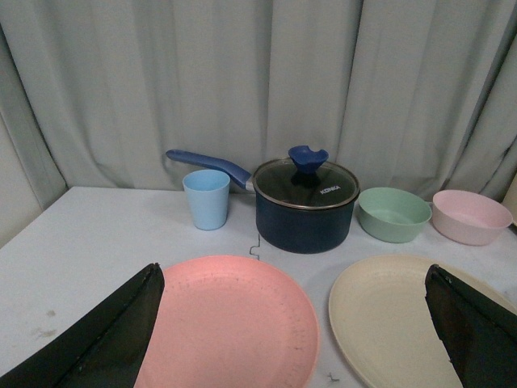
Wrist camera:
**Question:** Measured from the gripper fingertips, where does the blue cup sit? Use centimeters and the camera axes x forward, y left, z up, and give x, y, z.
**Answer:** (43.1, 9.1, -0.7)

